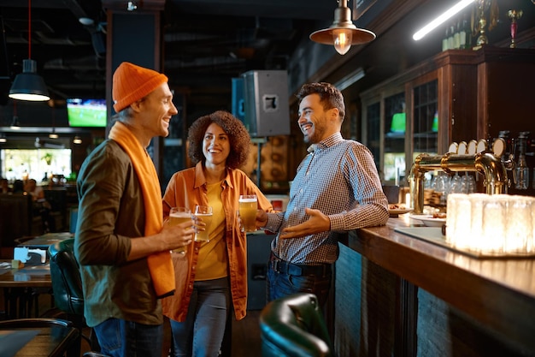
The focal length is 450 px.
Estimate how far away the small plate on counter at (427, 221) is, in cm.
203.3
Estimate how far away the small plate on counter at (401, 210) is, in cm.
253.9
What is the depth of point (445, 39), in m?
4.500
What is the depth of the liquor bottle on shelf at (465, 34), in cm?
417.6
